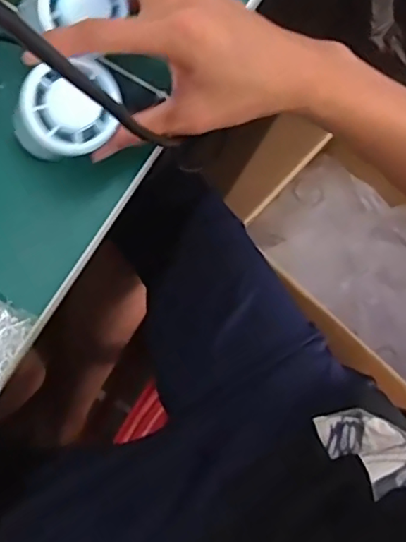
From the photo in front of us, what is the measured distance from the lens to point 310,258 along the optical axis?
43.55 inches

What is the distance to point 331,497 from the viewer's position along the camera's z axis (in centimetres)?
44.9

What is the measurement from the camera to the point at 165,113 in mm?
321

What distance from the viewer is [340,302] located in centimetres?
108.4

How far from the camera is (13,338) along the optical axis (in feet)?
1.110

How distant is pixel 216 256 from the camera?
1.988 ft

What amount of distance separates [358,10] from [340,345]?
0.421 metres

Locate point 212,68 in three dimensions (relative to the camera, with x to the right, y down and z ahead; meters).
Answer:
(0.005, -0.114, 0.306)

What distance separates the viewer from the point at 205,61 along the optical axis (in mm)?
302

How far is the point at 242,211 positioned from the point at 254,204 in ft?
0.075

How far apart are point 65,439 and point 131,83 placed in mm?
577

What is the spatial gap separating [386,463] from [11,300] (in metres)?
0.278

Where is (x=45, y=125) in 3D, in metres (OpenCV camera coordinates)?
(-0.089, -0.082, 0.301)

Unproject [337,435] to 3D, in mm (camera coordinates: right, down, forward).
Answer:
(103, 126, 502)

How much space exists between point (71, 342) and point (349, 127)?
57.3cm

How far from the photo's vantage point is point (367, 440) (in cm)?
50.3

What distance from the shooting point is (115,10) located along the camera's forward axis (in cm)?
31.8

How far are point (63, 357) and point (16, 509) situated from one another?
11.16 inches
